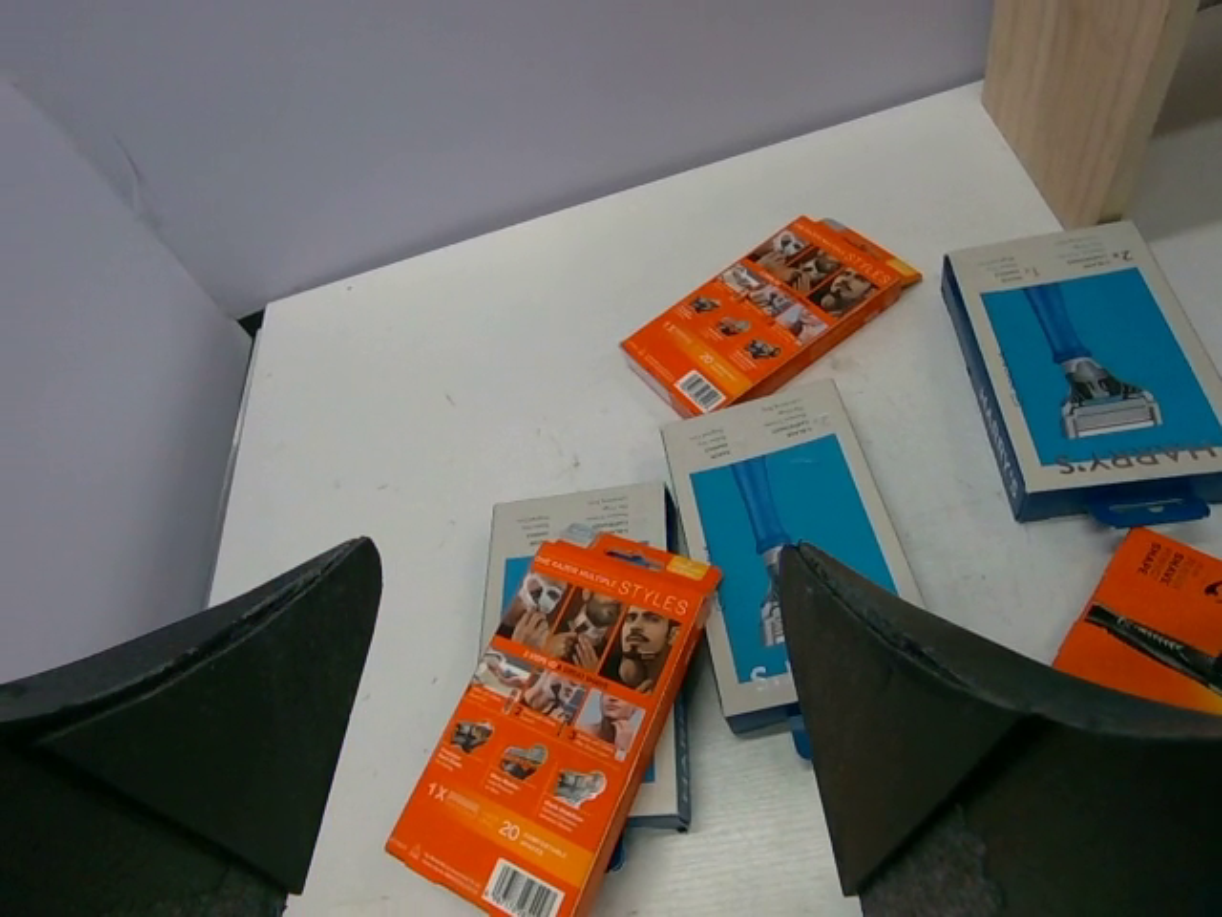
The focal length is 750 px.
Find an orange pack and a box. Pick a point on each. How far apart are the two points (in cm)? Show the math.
Orange pack: pixel (524, 793), depth ≈ 35.3 cm
Box: pixel (1096, 383), depth ≈ 41.8 cm
Difference in the image plane ≈ 37.4 cm
Depth difference = 41.8 − 35.3 = 6.5 cm
Straight-line distance = √(difference in the image plane² + depth difference²) = √(37.4² + 6.5²) = 38.0 cm
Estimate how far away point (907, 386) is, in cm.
48.8
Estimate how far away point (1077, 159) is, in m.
0.482
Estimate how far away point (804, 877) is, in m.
0.357
